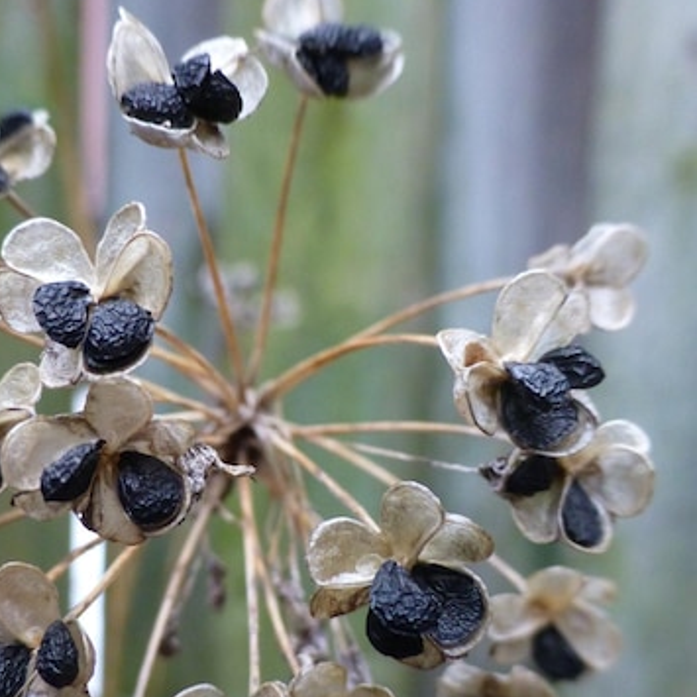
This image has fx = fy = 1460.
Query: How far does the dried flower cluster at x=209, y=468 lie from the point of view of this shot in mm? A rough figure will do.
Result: Roughly 59 millimeters.
